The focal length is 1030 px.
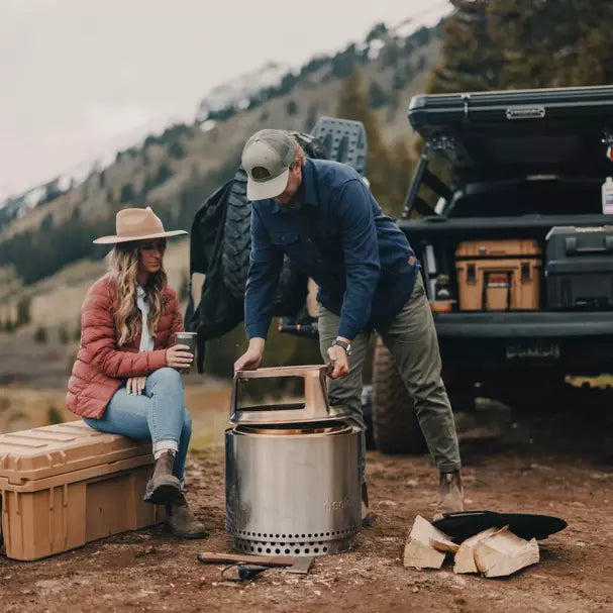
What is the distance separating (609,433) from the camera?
26.0 feet

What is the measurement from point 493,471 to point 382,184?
35405 mm

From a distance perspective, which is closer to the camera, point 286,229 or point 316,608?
point 316,608

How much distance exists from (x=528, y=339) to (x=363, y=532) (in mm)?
1917

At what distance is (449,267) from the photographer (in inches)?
256

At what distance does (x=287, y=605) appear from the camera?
3.60 metres

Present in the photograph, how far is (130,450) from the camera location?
4688 millimetres

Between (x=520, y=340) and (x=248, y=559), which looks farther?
(x=520, y=340)

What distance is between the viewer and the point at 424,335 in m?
4.82

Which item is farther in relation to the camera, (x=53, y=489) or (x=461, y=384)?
(x=461, y=384)

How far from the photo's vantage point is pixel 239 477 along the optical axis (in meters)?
4.21

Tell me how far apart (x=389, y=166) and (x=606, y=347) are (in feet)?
137

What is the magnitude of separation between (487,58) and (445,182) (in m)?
21.4

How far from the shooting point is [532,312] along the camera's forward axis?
6.03m

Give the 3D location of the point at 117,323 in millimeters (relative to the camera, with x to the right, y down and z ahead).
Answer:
(-854, 78, 4672)

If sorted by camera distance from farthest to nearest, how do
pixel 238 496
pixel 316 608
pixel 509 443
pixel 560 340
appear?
pixel 509 443 > pixel 560 340 > pixel 238 496 > pixel 316 608

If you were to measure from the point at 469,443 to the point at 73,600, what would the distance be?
4.76 meters

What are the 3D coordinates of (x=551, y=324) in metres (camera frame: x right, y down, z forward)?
(1.41, 0.10, 5.93)

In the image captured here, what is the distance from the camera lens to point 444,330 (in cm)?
607

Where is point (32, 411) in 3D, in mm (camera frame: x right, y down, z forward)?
(-10553, 4050, 39844)

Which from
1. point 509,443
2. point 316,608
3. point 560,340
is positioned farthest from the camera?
point 509,443

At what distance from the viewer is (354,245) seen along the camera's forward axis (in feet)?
14.4

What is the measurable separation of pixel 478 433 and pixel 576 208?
2124 mm
